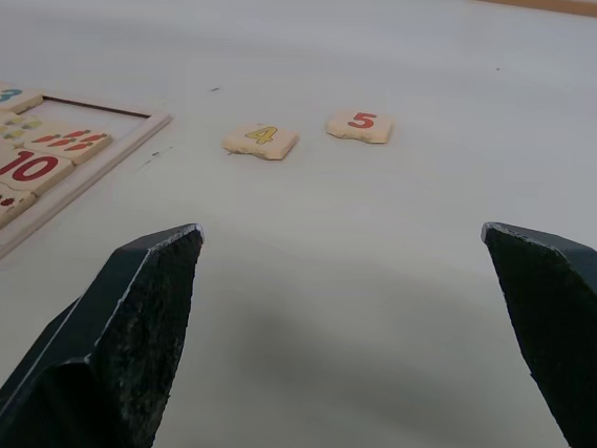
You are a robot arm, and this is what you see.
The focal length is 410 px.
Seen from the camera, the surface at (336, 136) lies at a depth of 9in.
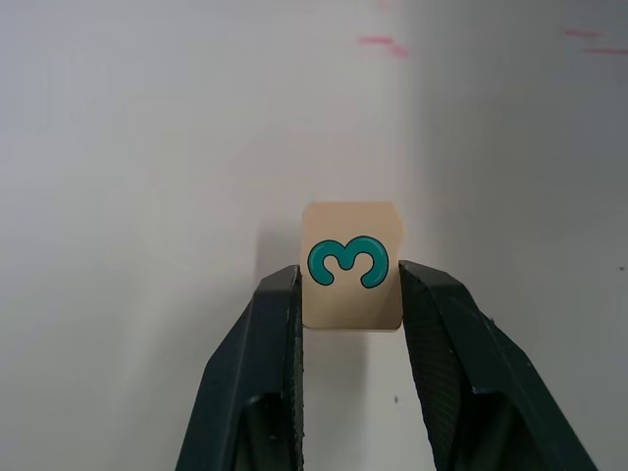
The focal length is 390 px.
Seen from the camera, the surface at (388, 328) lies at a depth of 4in.
